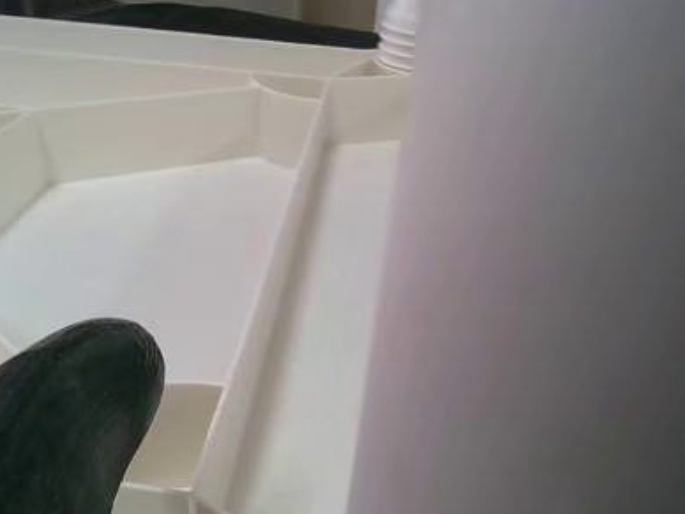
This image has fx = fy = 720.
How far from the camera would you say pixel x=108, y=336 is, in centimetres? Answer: 8 centimetres.
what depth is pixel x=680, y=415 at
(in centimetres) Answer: It's 6 centimetres away.
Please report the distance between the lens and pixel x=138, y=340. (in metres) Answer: Roughly 0.09 metres.
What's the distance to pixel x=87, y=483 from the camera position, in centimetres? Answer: That's 7 centimetres.
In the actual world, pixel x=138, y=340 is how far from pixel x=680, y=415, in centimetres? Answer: It's about 6 centimetres.
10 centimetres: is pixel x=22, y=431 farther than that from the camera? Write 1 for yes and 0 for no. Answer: 0
